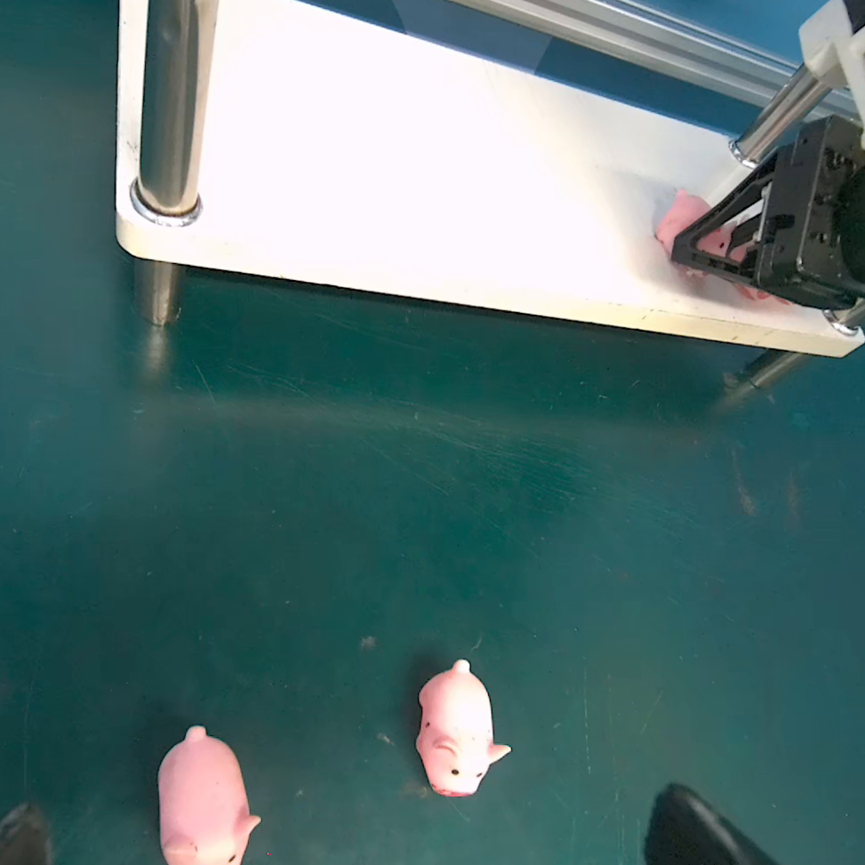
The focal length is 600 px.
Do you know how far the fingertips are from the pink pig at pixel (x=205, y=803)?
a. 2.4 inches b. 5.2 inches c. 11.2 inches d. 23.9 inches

b

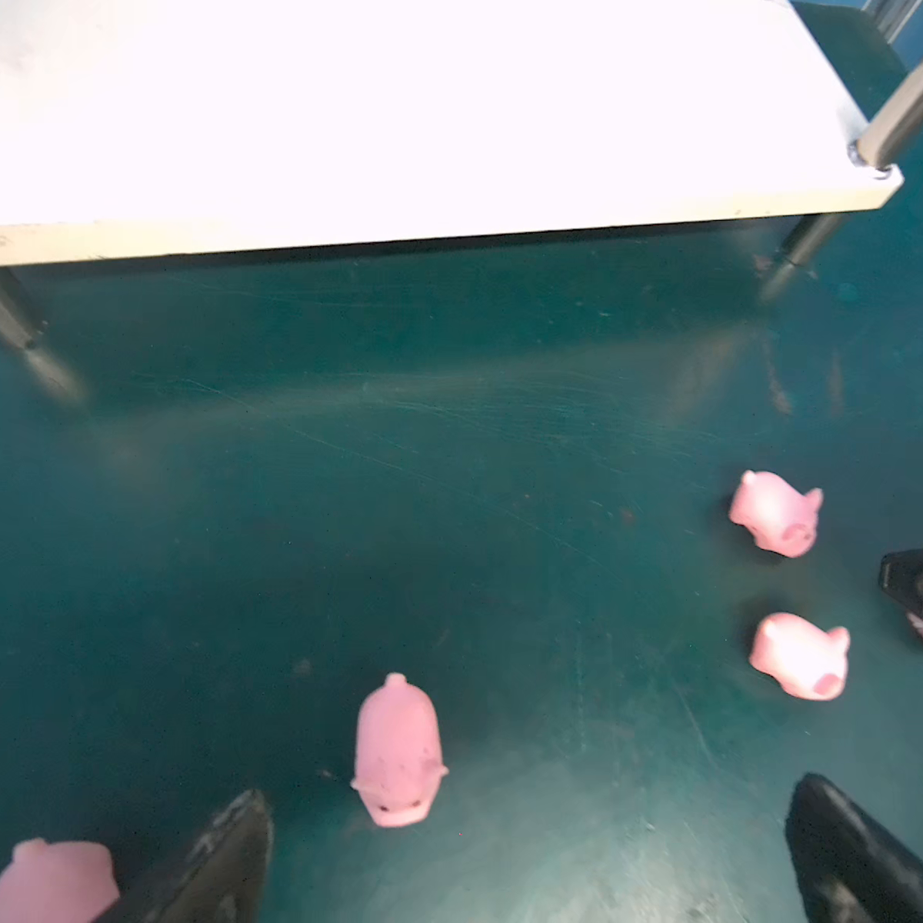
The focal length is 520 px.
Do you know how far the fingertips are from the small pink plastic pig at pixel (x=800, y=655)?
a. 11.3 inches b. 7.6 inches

b

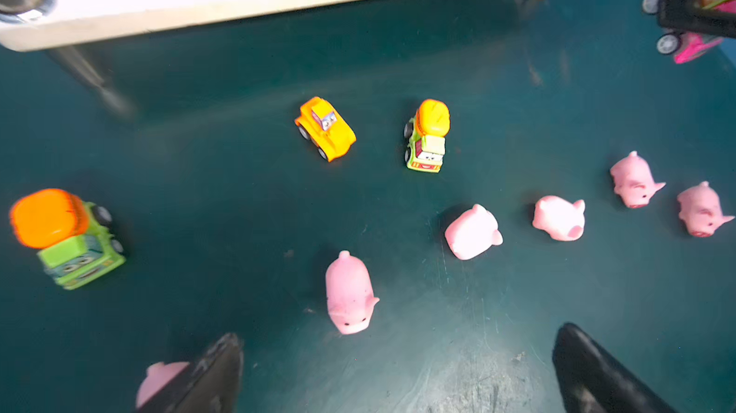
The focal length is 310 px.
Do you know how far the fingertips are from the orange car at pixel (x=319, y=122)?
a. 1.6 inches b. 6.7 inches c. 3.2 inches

b

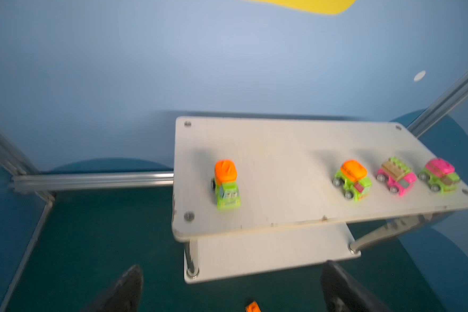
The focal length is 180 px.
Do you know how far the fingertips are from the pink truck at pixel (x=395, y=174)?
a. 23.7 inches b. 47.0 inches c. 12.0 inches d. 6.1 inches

c

